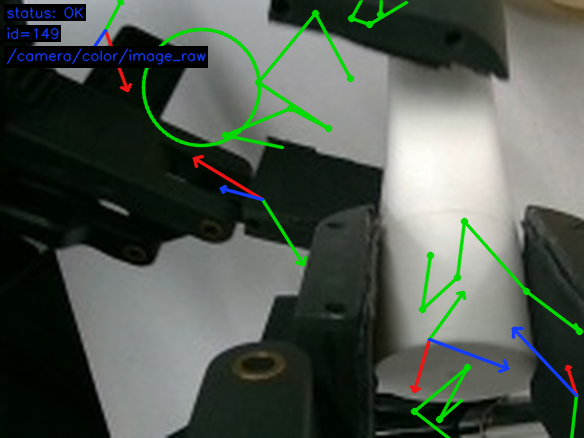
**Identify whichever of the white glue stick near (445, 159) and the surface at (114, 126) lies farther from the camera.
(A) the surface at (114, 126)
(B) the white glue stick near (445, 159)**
A

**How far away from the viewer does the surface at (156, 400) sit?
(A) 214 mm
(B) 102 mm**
A

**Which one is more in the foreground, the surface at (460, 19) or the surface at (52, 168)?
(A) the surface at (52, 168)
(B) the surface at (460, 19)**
B

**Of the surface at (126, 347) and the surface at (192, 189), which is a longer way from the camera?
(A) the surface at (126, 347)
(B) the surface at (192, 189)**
A

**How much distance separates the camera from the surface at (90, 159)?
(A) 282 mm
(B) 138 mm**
B

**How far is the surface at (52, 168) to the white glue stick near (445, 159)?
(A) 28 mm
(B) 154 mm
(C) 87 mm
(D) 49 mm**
C

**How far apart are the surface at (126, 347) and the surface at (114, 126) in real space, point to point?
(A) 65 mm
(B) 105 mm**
B

